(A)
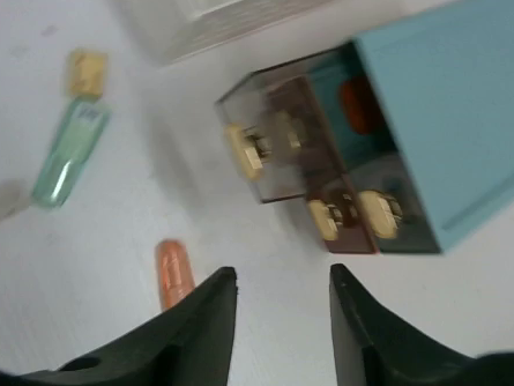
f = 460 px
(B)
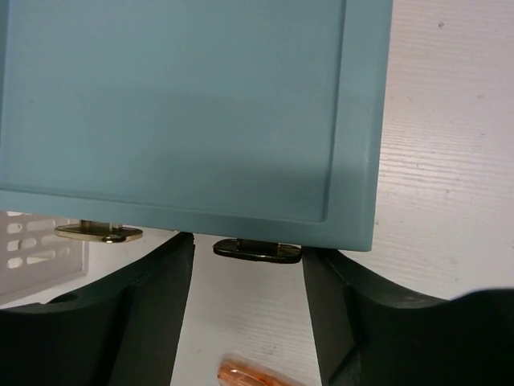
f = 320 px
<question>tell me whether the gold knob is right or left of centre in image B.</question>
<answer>left</answer>
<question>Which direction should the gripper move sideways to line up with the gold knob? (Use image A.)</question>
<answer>right</answer>
